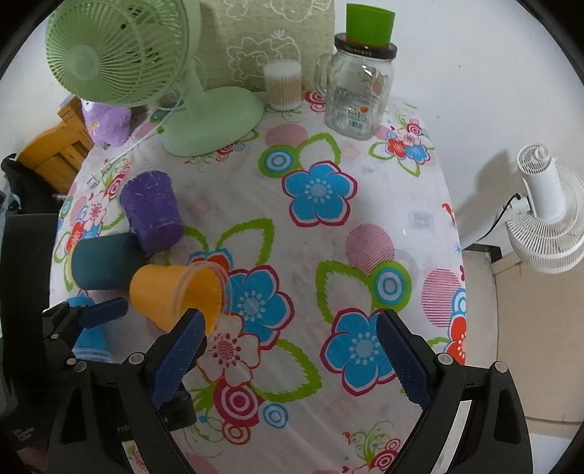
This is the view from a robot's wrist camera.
[INFO] more remote of the spot at (x=470, y=328) and the spot at (x=356, y=305): the spot at (x=470, y=328)
[INFO] sensor-to-spot at (x=275, y=200) distance: 24.9 centimetres
[INFO] farther from lens, the spot at (x=195, y=345) or the spot at (x=237, y=411): the spot at (x=237, y=411)
[INFO] estimated depth of the spot at (x=330, y=198): 24.6 centimetres
[INFO] camera range to the spot at (x=302, y=438): 15.9 centimetres
[INFO] distance between the spot at (x=470, y=328) and the spot at (x=195, y=345): 125.8 centimetres
[INFO] spatial distance the spot at (x=330, y=198) to the spot at (x=237, y=411): 24.6 centimetres
